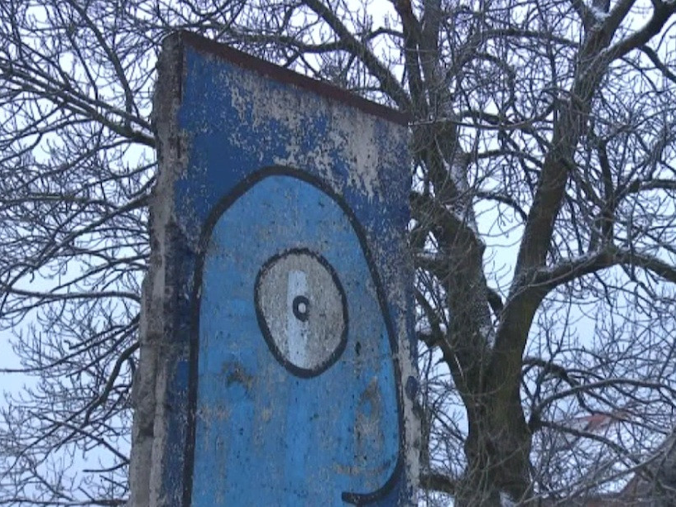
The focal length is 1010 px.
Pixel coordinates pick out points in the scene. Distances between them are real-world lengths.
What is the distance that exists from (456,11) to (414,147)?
4.03ft

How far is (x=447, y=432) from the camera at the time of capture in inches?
254

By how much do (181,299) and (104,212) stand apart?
4.74 meters

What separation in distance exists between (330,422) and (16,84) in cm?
490

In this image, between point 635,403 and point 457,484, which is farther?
point 635,403

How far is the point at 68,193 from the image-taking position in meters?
6.83

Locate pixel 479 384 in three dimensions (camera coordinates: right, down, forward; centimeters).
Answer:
(96, 88, 681)

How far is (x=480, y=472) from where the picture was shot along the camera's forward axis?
19.5 ft

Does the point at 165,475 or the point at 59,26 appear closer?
the point at 165,475

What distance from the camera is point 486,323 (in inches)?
264

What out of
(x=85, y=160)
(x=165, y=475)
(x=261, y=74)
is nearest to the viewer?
(x=165, y=475)

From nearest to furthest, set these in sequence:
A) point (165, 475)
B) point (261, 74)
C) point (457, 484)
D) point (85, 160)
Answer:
point (165, 475) < point (261, 74) < point (457, 484) < point (85, 160)

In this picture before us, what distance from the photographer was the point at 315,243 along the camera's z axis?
112 inches

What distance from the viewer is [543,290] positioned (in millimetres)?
6861

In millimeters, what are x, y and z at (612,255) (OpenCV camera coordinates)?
(1723, 16, 6301)

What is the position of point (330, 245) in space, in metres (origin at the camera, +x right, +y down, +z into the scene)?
(-0.02, -0.02, 2.91)

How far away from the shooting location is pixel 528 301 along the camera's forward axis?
695 cm

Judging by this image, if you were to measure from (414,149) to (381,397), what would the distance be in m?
3.06

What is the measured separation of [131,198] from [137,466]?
16.1 ft

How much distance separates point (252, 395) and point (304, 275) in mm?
408

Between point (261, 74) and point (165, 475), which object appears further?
point (261, 74)

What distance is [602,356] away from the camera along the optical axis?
7.21 metres

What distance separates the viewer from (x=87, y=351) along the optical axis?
7335mm
